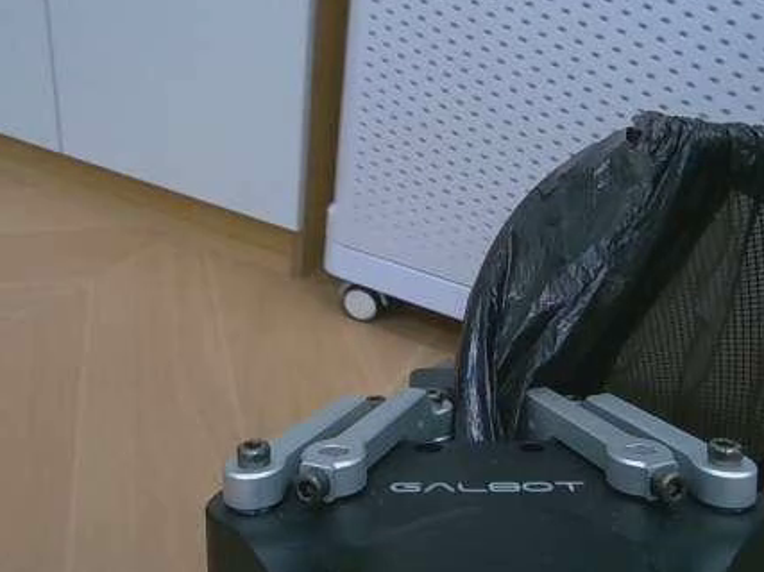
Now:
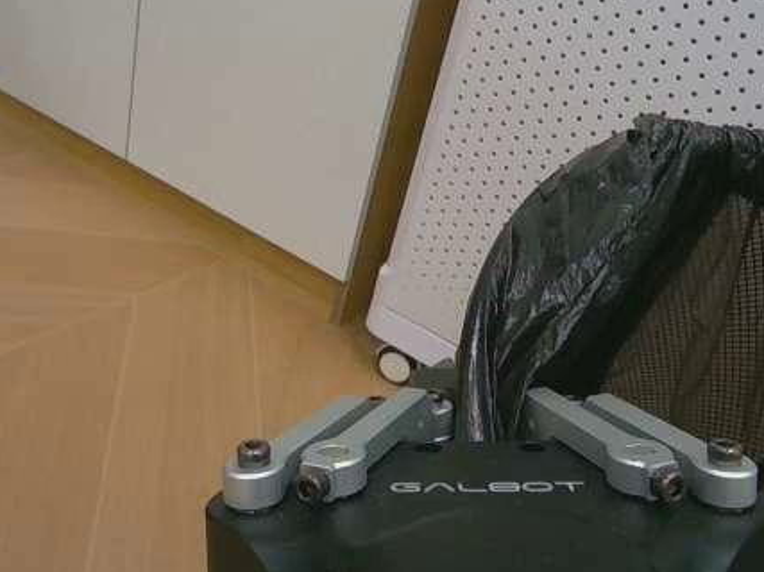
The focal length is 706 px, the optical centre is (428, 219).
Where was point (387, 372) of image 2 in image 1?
[352, 310]
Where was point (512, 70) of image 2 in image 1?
out of view
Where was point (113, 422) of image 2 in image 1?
[81, 396]
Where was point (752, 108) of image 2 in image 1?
out of view
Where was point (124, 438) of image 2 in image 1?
[94, 409]
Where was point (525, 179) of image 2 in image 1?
[449, 89]
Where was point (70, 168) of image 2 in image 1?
[7, 173]
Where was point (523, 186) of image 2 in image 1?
[449, 97]
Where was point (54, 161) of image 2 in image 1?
out of view
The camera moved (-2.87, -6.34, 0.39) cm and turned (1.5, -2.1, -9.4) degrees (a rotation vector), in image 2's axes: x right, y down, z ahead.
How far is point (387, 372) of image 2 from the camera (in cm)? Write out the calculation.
Match in image 1: (352, 310)
Lens distortion: small
With the camera's turn undone = (352, 310) rotated by (-1.5, 2.1, 9.4) degrees = (362, 317)
Shift in y = 317 - 372 = -55 px
Pixels from centre = 317 - 219 = 98 px
Depth = (focal length × move down - pixels from centre × move ahead) / shift = (706 × (-6.34) - 98 × 0.39) / (-55) = (-4476.04 - 38.22) / (-55) = -4514.26 / (-55) = 82.1 cm
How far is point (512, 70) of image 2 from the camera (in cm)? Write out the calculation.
Match in image 1: out of view, so can't triangulate
Depth by eye ≈ 66.1 cm
